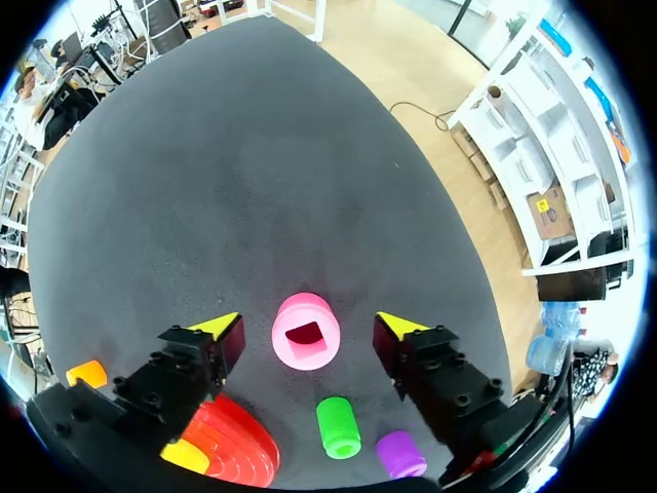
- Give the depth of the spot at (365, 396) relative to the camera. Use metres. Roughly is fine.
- about 0.14m
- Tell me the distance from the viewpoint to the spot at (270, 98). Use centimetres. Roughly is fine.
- about 18cm
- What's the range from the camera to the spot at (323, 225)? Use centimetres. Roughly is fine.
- about 16cm
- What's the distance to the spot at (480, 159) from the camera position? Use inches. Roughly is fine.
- about 38in
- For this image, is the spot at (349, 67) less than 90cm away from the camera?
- nope
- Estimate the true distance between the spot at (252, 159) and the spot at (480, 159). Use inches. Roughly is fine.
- about 55in
